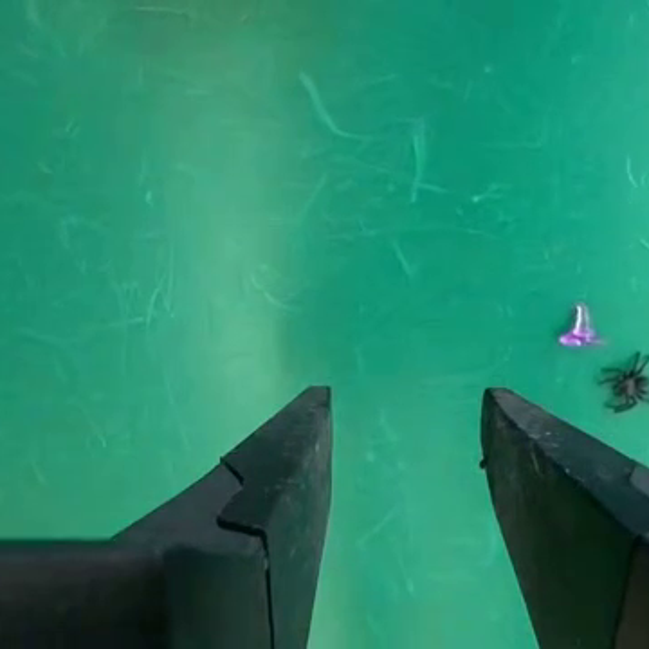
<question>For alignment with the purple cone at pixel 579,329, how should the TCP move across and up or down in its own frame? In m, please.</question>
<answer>right 0.100 m / down 0.054 m</answer>
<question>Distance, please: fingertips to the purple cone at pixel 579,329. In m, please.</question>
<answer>about 0.222 m</answer>
